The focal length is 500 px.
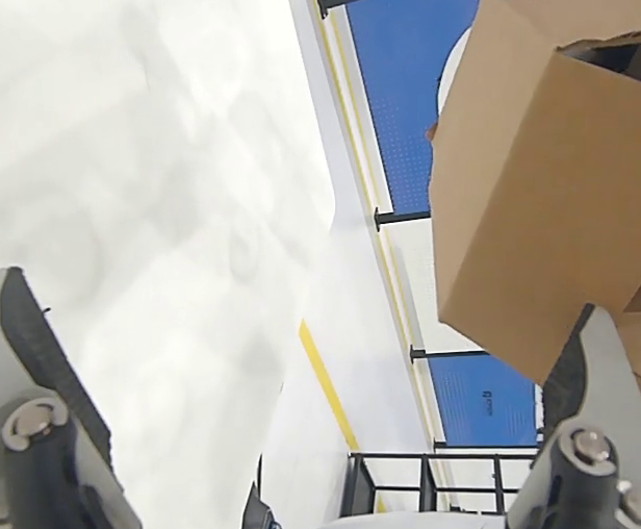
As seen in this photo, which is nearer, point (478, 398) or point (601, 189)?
point (601, 189)

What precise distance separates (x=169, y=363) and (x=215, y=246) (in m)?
0.107

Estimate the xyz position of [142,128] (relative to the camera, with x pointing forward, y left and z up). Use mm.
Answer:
(308, 109, 83)

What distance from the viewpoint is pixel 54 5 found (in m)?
0.247

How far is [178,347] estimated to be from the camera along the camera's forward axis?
0.325m

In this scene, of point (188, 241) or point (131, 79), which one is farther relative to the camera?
point (188, 241)

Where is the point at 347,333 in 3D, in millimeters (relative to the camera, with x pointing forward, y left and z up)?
(2719, -145, -379)

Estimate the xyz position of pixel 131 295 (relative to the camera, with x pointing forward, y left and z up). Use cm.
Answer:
(28.3, 10.8, -1.8)

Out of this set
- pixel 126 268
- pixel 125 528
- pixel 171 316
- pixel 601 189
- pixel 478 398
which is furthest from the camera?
pixel 478 398

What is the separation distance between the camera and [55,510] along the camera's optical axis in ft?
0.223

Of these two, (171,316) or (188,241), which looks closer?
(171,316)

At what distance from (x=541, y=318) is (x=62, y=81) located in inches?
9.61

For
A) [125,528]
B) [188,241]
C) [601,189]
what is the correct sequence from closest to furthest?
[125,528] < [601,189] < [188,241]

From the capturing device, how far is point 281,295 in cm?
50.8

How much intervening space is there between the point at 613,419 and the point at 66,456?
0.095m

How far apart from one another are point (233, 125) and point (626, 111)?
0.368m

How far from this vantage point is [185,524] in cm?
30.8

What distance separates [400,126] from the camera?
3267 millimetres

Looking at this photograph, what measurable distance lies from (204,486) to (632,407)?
0.309 m

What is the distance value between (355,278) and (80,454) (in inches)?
116.25

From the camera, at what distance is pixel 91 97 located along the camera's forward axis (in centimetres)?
26.6

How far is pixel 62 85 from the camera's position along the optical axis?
0.812ft

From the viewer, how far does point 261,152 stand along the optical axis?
1.604ft
